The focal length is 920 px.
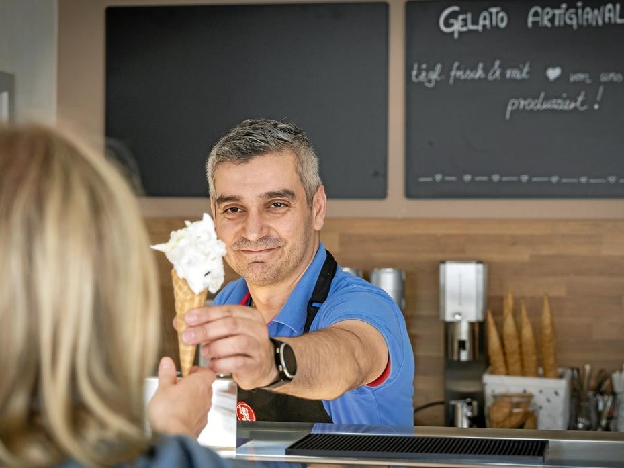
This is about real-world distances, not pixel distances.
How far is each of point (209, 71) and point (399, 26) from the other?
0.68m

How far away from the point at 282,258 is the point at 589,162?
1.63 metres

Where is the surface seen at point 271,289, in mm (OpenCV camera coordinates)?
(-79, 106, 1761)

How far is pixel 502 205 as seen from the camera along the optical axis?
3041 mm

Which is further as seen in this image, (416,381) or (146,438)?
(416,381)

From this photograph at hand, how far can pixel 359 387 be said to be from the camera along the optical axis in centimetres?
147

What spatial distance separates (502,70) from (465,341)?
0.90 metres

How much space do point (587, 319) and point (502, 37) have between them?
0.98m

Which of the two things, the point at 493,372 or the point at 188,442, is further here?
the point at 493,372

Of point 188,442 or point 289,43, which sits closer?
point 188,442

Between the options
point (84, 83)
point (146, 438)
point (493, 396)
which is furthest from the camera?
point (84, 83)

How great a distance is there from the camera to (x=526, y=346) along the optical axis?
114 inches

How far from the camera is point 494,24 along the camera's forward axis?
9.97ft

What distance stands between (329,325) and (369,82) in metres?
1.77

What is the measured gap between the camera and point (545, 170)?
9.89 feet

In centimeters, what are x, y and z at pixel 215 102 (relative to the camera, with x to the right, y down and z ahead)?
(-34, -46, 322)

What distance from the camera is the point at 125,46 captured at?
3279 mm

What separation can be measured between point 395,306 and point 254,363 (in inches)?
22.7

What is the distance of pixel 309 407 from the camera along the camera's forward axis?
163 cm

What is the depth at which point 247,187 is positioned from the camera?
5.64 feet

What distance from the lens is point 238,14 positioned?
126 inches

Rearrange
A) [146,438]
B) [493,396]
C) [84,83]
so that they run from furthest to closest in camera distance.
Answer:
[84,83]
[493,396]
[146,438]

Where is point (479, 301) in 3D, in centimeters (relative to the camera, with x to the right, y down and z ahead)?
(53, 21, 290)
